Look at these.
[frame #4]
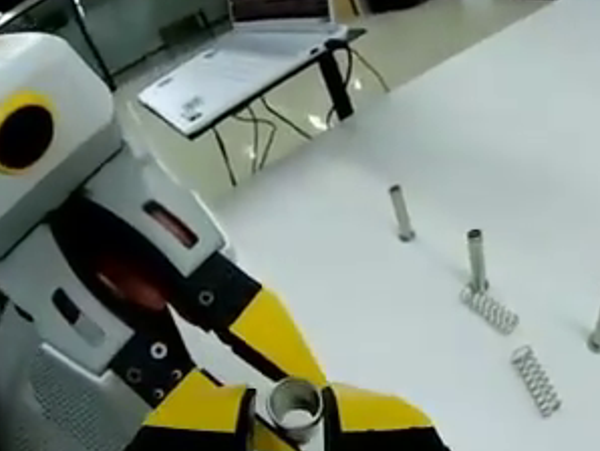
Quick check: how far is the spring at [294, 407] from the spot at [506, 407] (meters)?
0.180

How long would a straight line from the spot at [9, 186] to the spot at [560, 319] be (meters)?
0.338

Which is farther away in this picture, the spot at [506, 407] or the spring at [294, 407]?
spot at [506, 407]

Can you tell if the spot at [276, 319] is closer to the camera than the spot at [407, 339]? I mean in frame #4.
Yes

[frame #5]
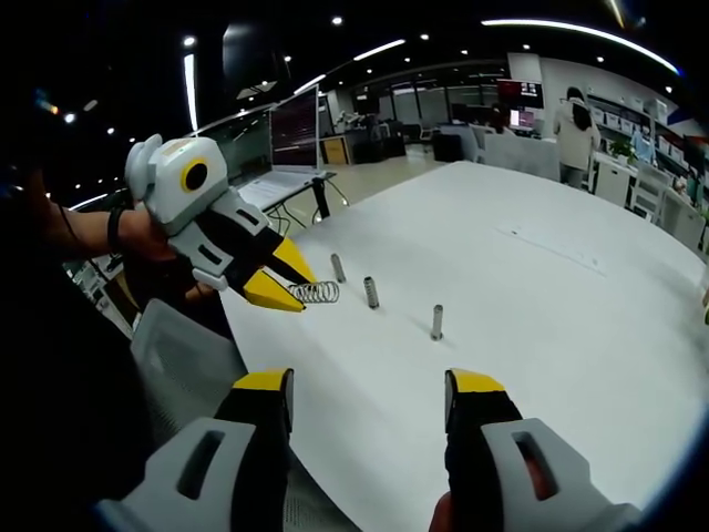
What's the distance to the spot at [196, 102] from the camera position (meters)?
3.246

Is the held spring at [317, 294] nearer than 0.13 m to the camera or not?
No

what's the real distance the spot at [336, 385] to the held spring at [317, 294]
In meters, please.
0.159

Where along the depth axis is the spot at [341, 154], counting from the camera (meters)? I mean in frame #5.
4.771

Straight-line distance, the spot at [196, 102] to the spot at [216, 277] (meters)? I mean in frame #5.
6.175

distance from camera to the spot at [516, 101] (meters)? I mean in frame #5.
1.976

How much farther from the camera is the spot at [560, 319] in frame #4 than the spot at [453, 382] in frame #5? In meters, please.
0.181

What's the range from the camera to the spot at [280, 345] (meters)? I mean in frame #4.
0.140

